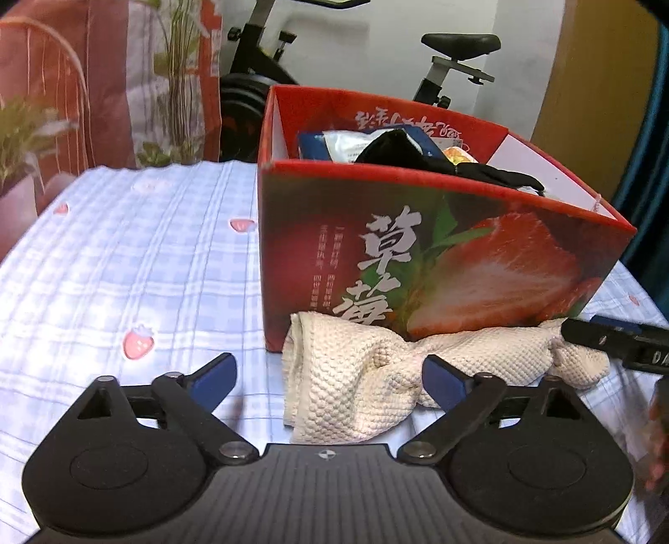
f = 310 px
> Can you estimate how far the spot at pixel (557,342) is from the white wall at (376,50)?
[A] 1.715 m [B] 1.186 m [C] 2.480 m [D] 0.820 m
B
> Where along the depth axis is the white wall at (376,50), counting from the camera?
[A] 0.931 m [B] 3.930 m [C] 1.912 m
A
> camera to the spot at pixel (144,300) distance pls
[A] 0.216 m [B] 0.398 m [C] 0.118 m
A
> camera to the spot at pixel (481,347) distance pls
[A] 0.298 m [B] 0.182 m
B
> What is the range offset of the spot at pixel (495,65) behind the spot at pixel (557,342)?
[A] 0.298 m [B] 1.251 m [C] 0.610 m
C
> What's the depth of the spot at pixel (165,171) in this frame?
[A] 0.393 m [B] 0.557 m [C] 0.277 m [D] 0.790 m
A
